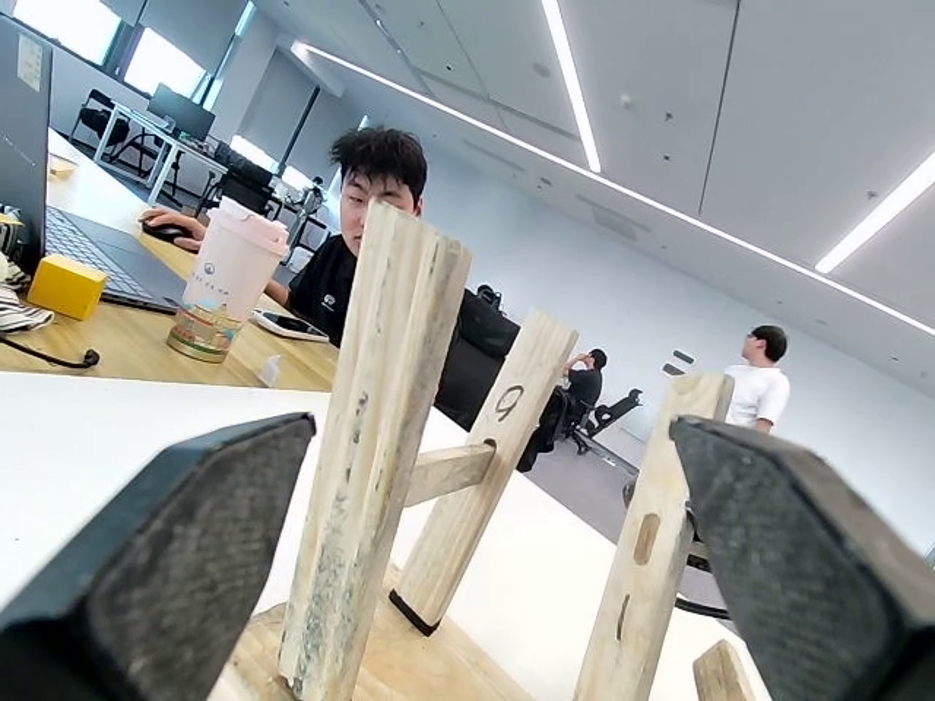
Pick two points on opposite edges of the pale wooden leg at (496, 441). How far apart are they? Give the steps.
Actual size ~ 21.8 cm
Opposite edges: (411, 618), (555, 321)
Size in the image = sqrt((555 - 411)**2 + (618 - 321)**2) = 330 px
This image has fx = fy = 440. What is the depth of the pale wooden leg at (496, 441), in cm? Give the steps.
Distance = focal length * actual size / size in the image = 440 * 21.8 / 330 = 29.1 cm
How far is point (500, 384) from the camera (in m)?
0.283
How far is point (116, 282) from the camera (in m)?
0.567
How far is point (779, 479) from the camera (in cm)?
6.3
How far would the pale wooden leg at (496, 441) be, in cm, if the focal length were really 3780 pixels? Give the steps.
Distance = focal length * actual size / size in the image = 3780 * 21.8 / 330 = 249.7 cm
